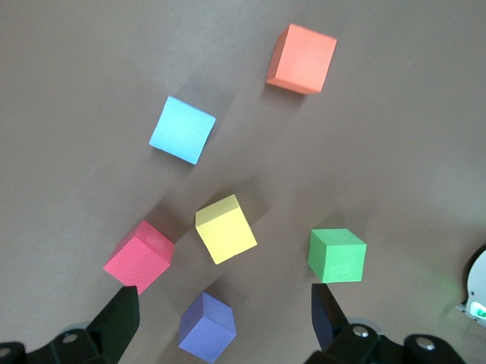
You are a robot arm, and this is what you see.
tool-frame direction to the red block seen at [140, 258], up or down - Down
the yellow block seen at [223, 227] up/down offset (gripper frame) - Down: 2.3 cm
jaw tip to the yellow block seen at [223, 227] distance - 21.7 cm
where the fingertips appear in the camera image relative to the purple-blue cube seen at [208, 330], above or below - Above
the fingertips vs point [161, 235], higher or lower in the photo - Lower
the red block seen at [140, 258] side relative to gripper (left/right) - Left
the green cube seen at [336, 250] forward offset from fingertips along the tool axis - 24.3 cm
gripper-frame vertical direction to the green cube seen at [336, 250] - Down
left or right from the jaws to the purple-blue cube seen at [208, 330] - Left
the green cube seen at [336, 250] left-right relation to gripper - Right
